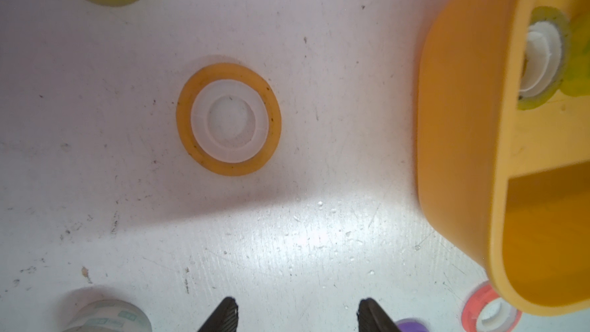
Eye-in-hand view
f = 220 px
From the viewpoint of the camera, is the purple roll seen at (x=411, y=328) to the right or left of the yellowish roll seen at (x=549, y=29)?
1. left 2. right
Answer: 1
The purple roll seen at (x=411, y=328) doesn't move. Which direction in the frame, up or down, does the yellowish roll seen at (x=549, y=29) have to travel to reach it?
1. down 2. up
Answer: 1
